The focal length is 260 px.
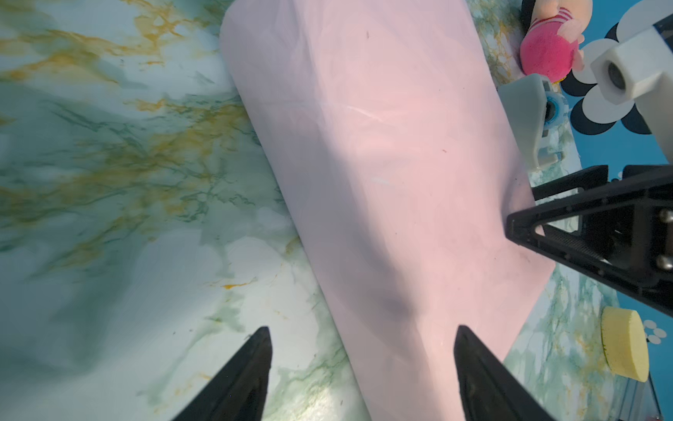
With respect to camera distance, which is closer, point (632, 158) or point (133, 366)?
point (133, 366)

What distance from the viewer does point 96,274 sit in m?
0.124

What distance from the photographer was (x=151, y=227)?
0.134 meters

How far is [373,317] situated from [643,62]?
195 mm

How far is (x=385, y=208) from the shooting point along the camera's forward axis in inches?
4.34

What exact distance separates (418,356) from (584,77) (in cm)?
67.6

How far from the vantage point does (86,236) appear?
123 mm

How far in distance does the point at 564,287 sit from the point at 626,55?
1.128ft

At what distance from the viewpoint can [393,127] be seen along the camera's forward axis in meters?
0.115

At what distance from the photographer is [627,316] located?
39.8 centimetres

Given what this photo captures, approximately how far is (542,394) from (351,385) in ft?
0.880

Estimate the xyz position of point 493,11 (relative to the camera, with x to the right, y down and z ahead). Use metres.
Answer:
(0.236, -0.281, 0.351)

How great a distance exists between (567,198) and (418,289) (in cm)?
10.2

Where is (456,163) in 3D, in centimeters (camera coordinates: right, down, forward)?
(6.6, -2.4, 13.5)

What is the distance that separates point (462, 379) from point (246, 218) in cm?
12.5

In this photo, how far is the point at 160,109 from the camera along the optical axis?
0.458 feet

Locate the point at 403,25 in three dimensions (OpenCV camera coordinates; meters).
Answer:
(0.034, -0.089, 0.124)

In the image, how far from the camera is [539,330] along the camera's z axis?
306 mm

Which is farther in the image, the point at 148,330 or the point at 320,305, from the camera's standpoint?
the point at 320,305

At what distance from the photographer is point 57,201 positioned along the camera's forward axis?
12.0cm

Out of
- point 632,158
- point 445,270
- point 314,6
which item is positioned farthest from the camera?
point 632,158

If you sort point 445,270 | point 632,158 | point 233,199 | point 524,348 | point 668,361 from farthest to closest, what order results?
point 668,361
point 632,158
point 524,348
point 233,199
point 445,270

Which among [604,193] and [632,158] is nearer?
[604,193]
